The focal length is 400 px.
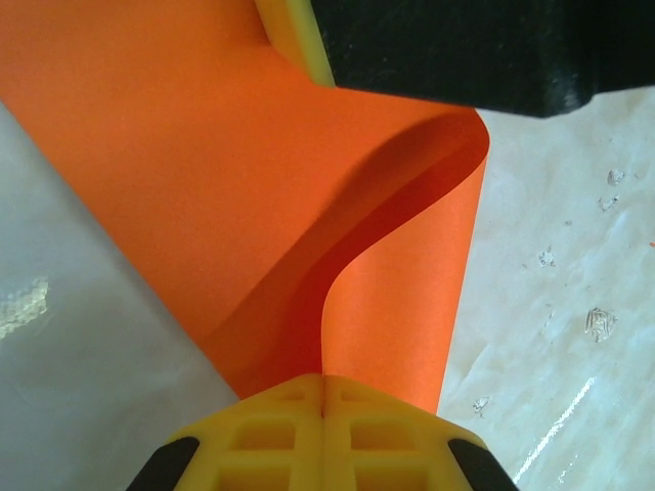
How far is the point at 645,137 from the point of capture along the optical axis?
15.8 cm

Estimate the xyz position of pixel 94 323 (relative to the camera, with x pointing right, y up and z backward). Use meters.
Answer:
(-0.048, -0.016, -0.085)

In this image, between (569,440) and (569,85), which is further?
(569,440)

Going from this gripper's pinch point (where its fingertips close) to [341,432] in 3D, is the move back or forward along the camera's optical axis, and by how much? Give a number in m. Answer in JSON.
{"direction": "back", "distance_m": 0.028}

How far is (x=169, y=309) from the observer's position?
91 millimetres

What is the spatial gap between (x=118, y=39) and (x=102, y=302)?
0.179 ft

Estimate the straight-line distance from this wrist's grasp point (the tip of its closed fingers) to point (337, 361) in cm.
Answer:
1.6

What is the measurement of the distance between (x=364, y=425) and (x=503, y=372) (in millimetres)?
87

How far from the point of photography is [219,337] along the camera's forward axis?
0.096 meters

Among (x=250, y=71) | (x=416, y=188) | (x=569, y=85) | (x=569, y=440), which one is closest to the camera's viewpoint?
(x=569, y=85)

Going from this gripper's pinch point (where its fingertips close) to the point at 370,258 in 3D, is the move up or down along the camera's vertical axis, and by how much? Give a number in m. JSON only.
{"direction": "up", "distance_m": 0.032}

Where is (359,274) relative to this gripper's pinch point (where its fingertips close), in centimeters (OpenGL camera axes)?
(1.0, 2.7, -1.5)

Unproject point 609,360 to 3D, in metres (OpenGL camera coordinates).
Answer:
(0.117, -0.045, -0.161)

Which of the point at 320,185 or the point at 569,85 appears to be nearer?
the point at 569,85

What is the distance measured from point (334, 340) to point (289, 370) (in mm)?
14

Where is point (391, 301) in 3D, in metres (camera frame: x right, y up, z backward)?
(0.020, -0.015, -0.113)

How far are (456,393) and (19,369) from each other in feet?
0.385

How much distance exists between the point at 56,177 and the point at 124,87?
2.3 centimetres

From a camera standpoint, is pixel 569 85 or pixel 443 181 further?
pixel 443 181

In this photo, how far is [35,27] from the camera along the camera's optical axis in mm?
76

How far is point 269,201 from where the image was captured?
0.323ft

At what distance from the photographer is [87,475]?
0.087 metres

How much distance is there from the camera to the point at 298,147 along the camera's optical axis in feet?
0.329

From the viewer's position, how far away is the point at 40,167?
3.10 inches

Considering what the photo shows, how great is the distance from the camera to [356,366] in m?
0.111

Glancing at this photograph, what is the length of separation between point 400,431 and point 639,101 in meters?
0.164

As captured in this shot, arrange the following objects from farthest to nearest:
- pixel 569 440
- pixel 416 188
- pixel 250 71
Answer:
pixel 569 440
pixel 416 188
pixel 250 71
